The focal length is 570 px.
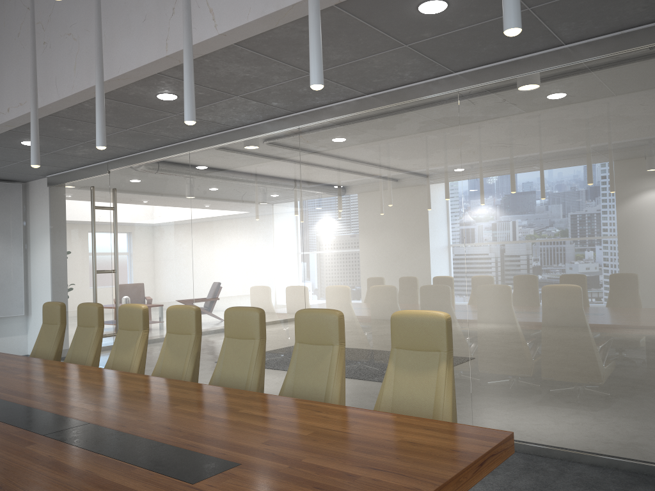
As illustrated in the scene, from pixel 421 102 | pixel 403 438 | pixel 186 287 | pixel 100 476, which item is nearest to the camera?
pixel 100 476

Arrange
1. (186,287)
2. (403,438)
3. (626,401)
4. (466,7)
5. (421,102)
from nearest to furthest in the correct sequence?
(403,438) < (466,7) < (626,401) < (421,102) < (186,287)

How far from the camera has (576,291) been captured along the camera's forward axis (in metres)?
4.75

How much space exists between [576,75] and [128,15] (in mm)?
3893

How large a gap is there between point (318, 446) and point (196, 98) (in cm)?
431

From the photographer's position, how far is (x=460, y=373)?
539 cm

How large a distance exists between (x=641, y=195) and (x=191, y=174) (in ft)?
18.1

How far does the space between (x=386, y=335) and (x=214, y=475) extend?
3.75 m

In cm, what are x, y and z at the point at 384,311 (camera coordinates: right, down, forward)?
(60, 69, 591)

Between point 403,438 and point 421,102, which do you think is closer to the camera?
point 403,438

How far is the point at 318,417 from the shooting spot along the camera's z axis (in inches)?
123

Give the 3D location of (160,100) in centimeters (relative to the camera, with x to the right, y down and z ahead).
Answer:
(-174, -151, 593)

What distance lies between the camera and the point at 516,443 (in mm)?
5048

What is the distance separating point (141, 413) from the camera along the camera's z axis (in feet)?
10.9

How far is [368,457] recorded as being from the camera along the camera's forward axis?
96.7 inches

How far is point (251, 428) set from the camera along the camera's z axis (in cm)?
297

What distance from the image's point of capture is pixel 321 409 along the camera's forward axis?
130 inches

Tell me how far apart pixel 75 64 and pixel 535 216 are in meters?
4.57

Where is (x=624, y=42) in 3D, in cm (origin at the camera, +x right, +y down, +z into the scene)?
(236, -161, 451)

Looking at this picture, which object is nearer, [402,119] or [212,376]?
[212,376]

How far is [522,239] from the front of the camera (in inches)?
198

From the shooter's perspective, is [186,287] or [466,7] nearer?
[466,7]

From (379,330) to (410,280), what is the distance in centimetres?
66
